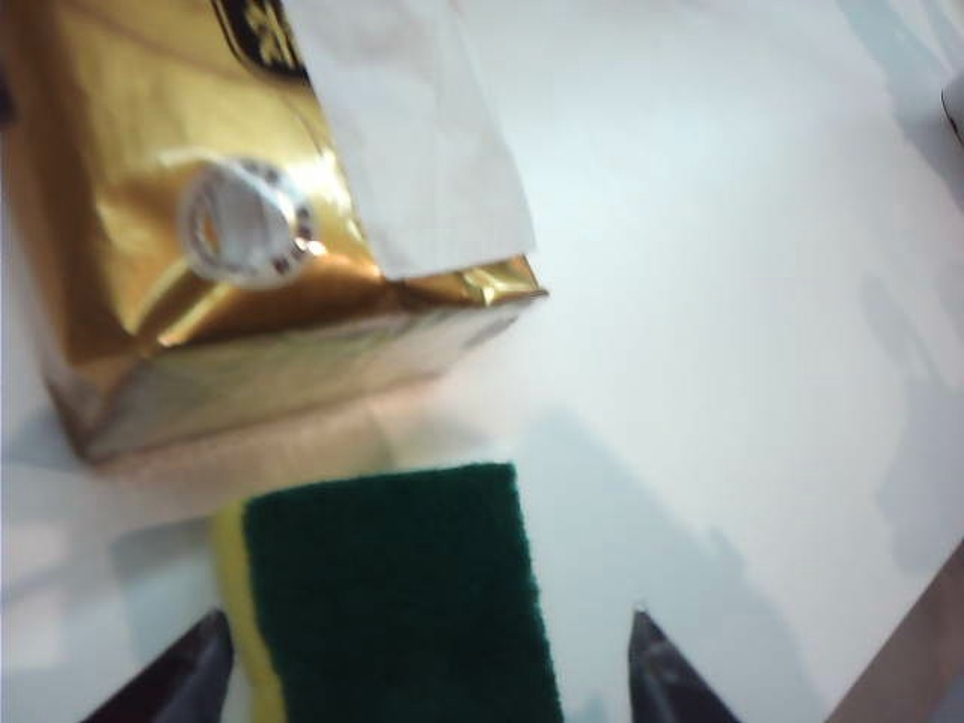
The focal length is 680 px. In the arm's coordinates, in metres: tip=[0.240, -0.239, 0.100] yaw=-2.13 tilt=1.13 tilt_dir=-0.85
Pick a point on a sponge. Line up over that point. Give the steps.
Sponge: pixel (383, 598)
Going straight down, the gripper lands at: (302, 673)
Offset right in the picture ~ 0.015 m
Offset up in the picture ~ 0.015 m
Picture right, in the arm's axes = (cos(yaw), sin(yaw)) = (cos(-2.13), sin(-2.13)) = (-0.531, -0.848)
Picture up, in the arm's axes = (-sin(yaw), cos(yaw)) = (0.848, -0.531)
Move = offset right * picture right + offset up * picture up = 0.015 * (-0.531, -0.848) + 0.015 * (0.848, -0.531) = (0.005, -0.021) m
New position = tip + move = (0.240, -0.239) + (0.005, -0.021) = (0.245, -0.260) m
Distance to move = sqrt(0.005**2 + (-0.021)**2) = 0.022 m
Lined up already (within 0.02 m)? 0.022 >= 0.02, so no
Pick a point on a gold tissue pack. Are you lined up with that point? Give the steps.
Gold tissue pack: pixel (216, 294)
Going straight down, the gripper lands at: (302, 673)
Offset right in the picture ~ -0.036 m
Offset up in the picture ~ 0.053 m
Picture right, in the arm's axes = (cos(yaw), sin(yaw)) = (cos(-2.13), sin(-2.13)) = (-0.531, -0.848)
Picture up, in the arm's axes = (-sin(yaw), cos(yaw)) = (0.848, -0.531)
Move = offset right * picture right + offset up * picture up = -0.036 * (-0.531, -0.848) + 0.053 * (0.848, -0.531) = (0.064, 0.002) m
New position = tip + move = (0.240, -0.239) + (0.064, 0.002) = (0.304, -0.237) m
Distance to move = sqrt(0.064**2 + 0.002**2) = 0.064 m
Lined up (within 0.02 m)? 0.064 >= 0.02, so no
